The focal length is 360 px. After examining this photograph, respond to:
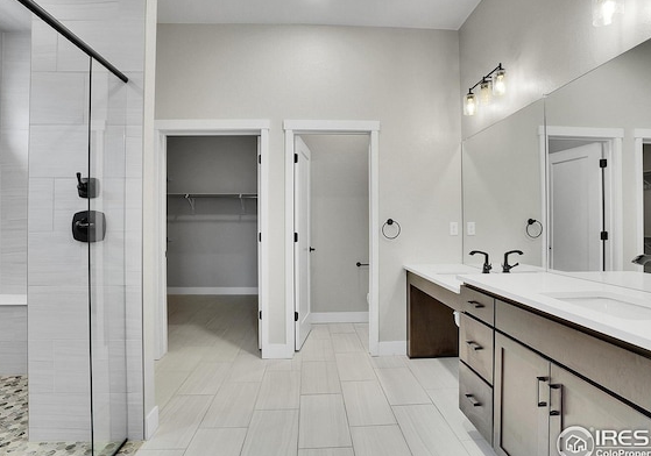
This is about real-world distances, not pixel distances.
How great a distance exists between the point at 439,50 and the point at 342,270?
95.4 inches

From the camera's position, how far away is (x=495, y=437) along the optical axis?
62.4 inches

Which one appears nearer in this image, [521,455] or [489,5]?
[521,455]

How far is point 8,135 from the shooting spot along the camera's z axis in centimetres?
121

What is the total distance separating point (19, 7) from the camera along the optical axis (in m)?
1.30

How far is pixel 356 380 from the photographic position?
2597mm

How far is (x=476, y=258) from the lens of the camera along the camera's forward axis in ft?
9.77

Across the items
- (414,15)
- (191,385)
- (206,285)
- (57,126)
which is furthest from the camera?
(206,285)

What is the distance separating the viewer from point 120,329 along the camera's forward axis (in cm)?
179

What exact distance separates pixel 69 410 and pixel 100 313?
407 mm

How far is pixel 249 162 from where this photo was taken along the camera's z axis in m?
5.95

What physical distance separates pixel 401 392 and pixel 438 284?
78 centimetres

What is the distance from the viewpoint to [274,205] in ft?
10.3

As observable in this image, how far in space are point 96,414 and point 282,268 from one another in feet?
5.75

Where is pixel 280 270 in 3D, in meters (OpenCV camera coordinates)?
(-0.40, 0.38, 3.15)

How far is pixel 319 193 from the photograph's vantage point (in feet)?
13.6

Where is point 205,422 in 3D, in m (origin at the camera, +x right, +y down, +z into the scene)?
(-0.69, 1.12, 2.02)

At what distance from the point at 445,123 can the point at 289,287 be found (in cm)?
204

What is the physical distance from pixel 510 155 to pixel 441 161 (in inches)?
29.5

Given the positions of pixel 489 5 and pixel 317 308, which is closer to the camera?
pixel 489 5

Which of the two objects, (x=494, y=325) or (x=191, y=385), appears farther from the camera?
(x=191, y=385)

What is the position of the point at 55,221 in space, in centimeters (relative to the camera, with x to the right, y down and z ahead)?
(-112, -3, 149)

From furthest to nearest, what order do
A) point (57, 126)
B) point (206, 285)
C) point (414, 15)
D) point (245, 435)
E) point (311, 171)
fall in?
1. point (206, 285)
2. point (311, 171)
3. point (414, 15)
4. point (245, 435)
5. point (57, 126)
